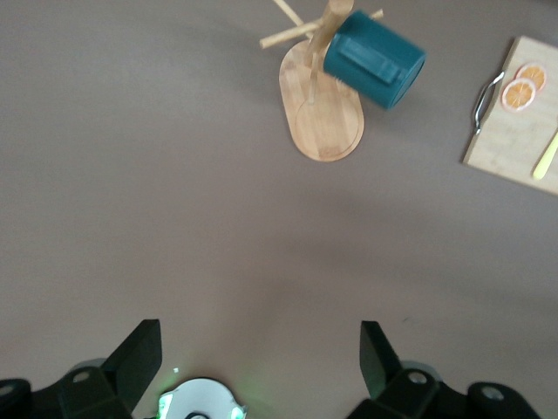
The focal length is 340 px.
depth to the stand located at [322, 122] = 24.7in
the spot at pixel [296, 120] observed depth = 24.5in
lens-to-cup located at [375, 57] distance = 14.4in
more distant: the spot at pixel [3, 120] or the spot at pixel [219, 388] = the spot at pixel [219, 388]
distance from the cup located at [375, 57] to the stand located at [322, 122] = 10.3in
